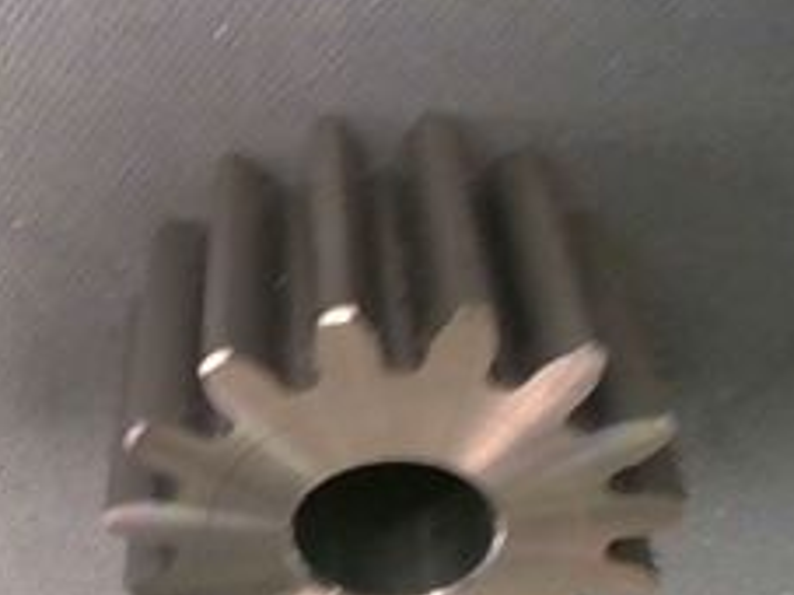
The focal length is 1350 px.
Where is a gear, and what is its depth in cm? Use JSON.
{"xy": [410, 509], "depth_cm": 10.5}
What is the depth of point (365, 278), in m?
0.091
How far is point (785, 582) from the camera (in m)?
0.138
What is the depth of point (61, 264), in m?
0.113
